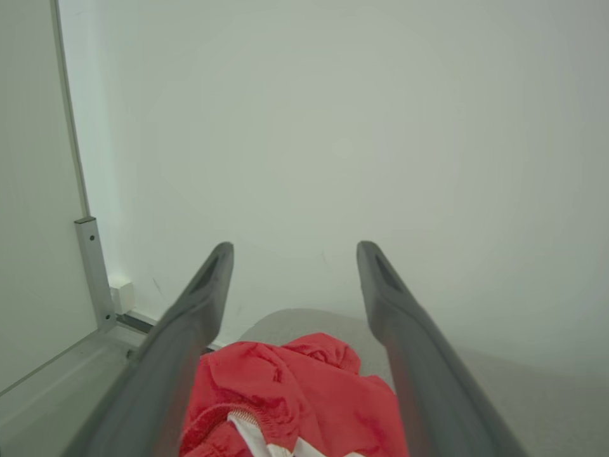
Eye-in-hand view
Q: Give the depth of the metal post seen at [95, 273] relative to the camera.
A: 28 inches.
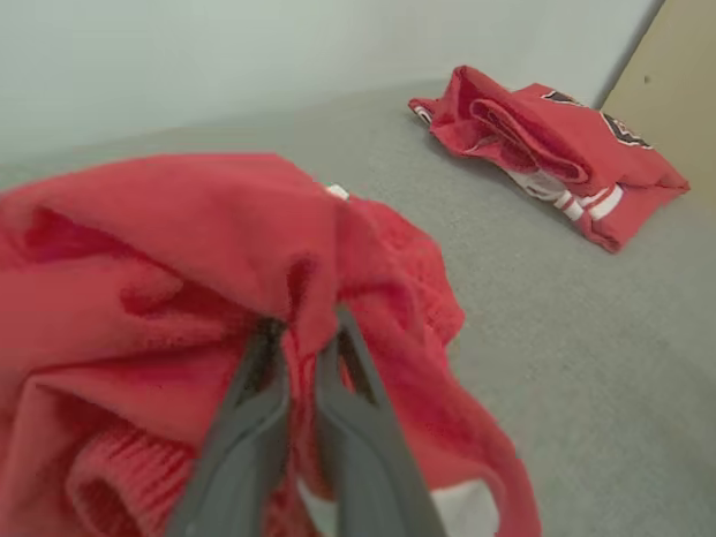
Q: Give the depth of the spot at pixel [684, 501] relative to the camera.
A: 10 inches.
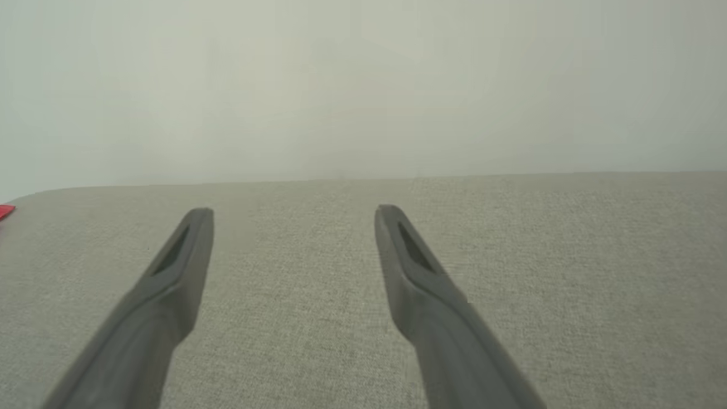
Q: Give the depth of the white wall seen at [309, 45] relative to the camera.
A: 19 inches.
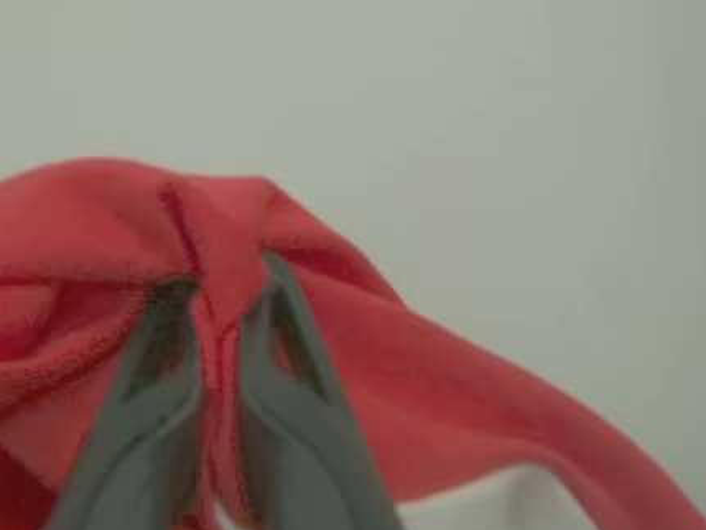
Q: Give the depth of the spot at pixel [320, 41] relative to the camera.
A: 17 inches.
